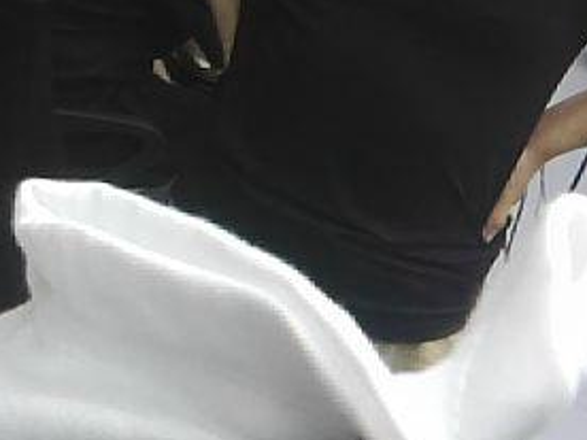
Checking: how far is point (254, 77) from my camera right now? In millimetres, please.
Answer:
From the lens, point (254, 77) is about 1125 millimetres away.
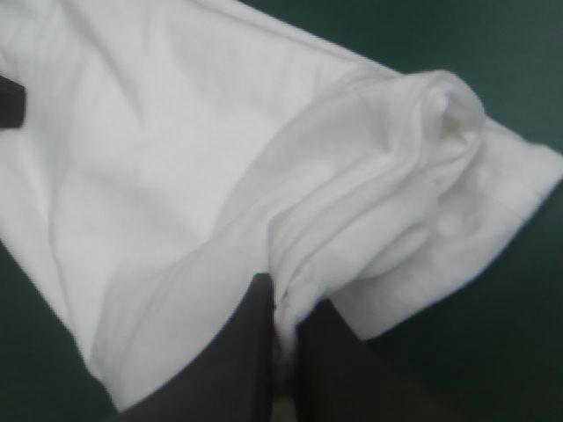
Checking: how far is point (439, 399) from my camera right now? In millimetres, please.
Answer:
From the lens, point (439, 399) is about 130 millimetres away.
